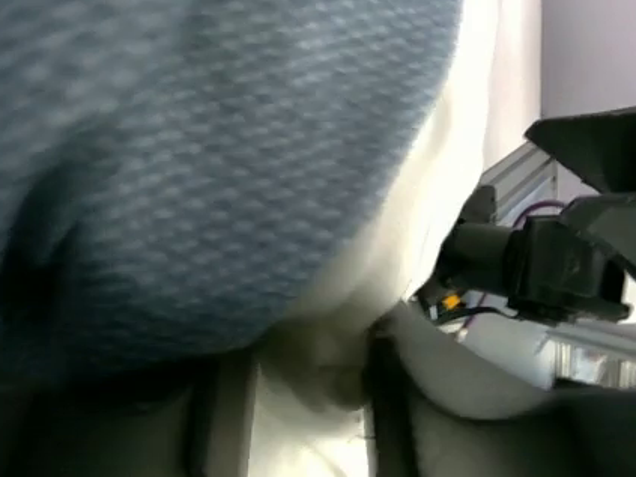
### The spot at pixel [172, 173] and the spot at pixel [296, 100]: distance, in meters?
0.02 meters

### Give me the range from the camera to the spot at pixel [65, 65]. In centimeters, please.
6 centimeters

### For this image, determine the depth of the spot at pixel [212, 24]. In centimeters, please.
7 centimeters

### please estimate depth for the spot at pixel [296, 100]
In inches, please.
3 inches

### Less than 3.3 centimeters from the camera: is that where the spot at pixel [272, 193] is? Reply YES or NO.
NO

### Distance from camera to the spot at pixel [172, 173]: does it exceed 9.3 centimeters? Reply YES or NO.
NO

